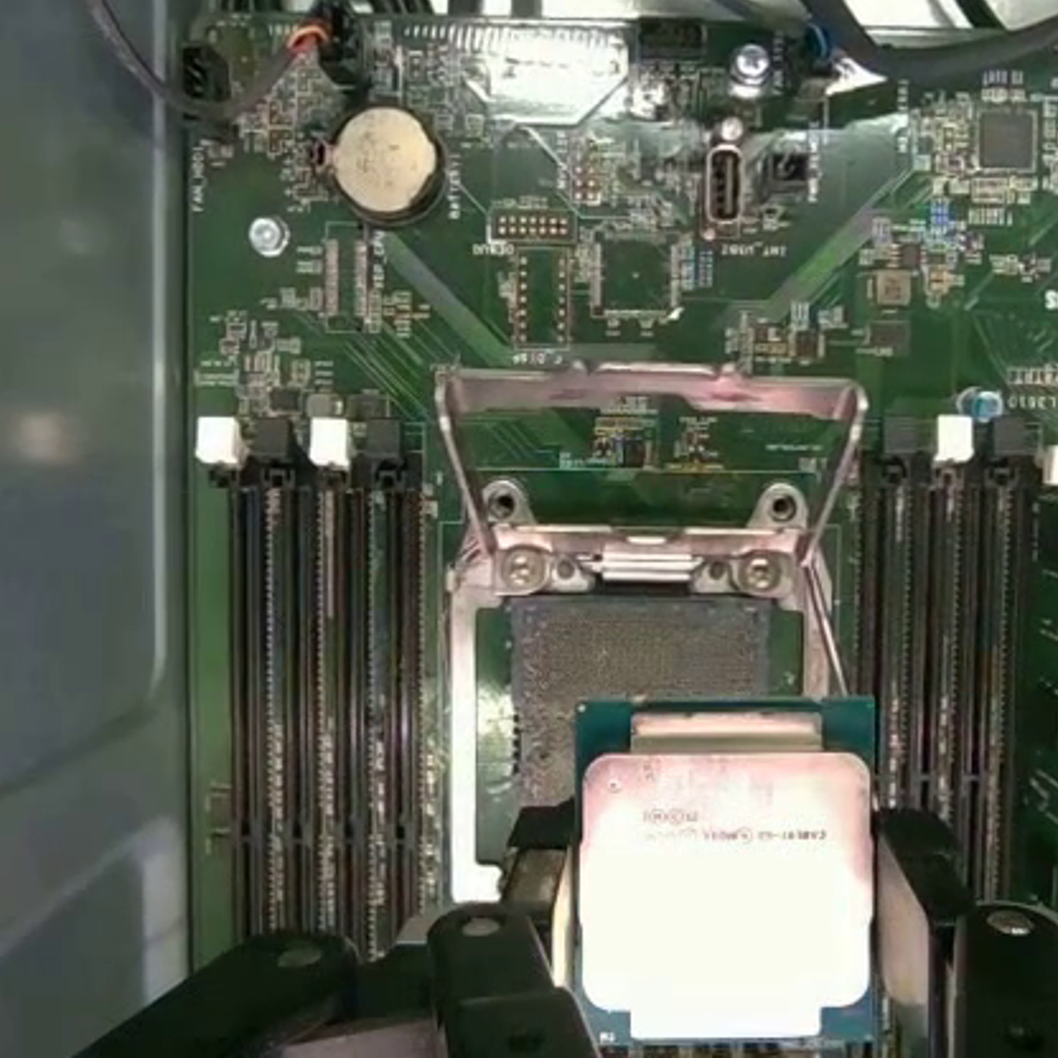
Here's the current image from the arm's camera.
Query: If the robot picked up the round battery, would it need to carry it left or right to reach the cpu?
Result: Right.
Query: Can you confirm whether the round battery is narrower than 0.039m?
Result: Yes.
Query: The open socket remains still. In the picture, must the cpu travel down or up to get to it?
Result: Up.
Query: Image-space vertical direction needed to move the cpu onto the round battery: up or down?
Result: Up.
